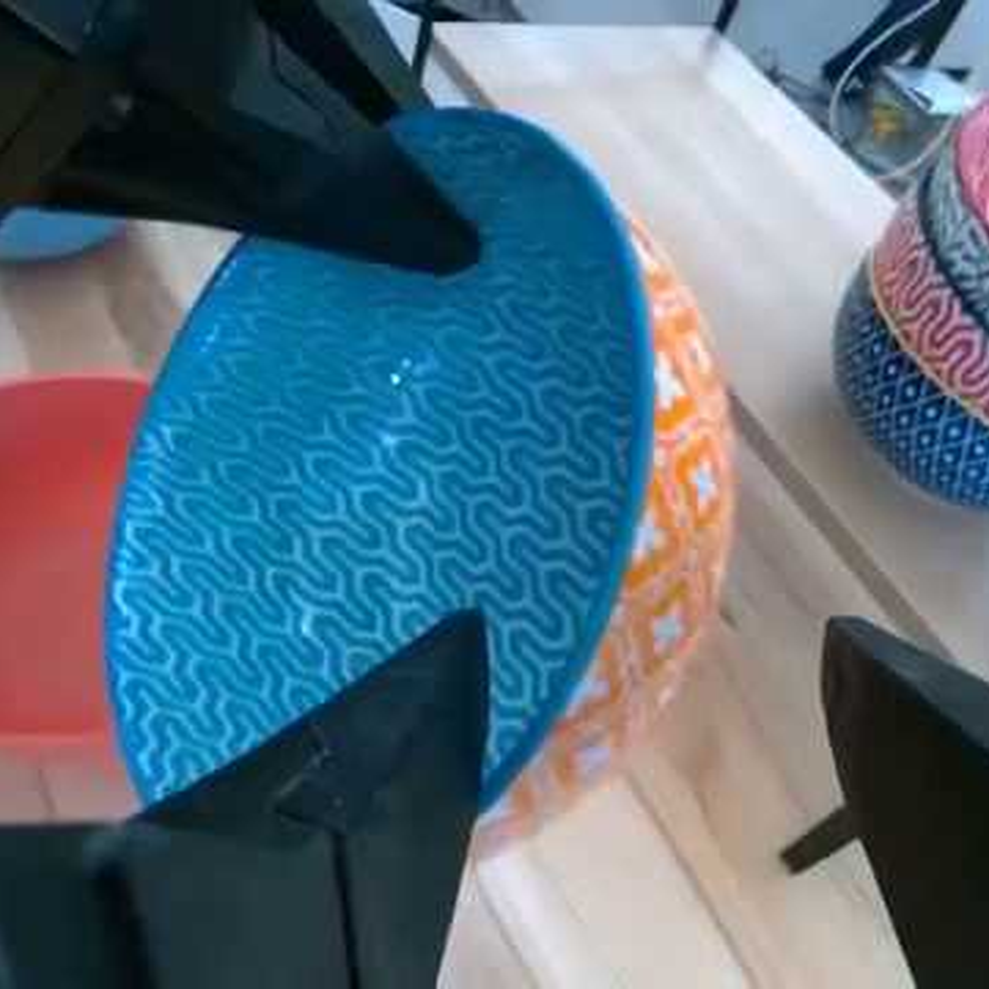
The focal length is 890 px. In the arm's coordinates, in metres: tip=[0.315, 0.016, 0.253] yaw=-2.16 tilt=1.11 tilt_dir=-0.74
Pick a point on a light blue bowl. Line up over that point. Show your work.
Light blue bowl: at (391, 454)
Where the gripper would land: (652, 677)
Error right in the image ~ -0.038 m
Error up in the image ~ 0.061 m
Image right, in the arm's axes = (cos(yaw), sin(yaw)) = (cos(-2.16), sin(-2.16)) = (-0.556, -0.831)
Image up, in the arm's axes = (-sin(yaw), cos(yaw)) = (0.831, -0.556)
Move = error right * image right + error up * image up = -0.038 * (-0.556, -0.831) + 0.061 * (0.831, -0.556) = (0.072, -0.002) m
New position = tip + move = (0.315, 0.016) + (0.072, -0.002) = (0.387, 0.014) m
Distance to move = sqrt(0.072**2 + (-0.002)**2) = 0.072 m
Already lined up (within 0.02 m)? 0.072 >= 0.02, so no
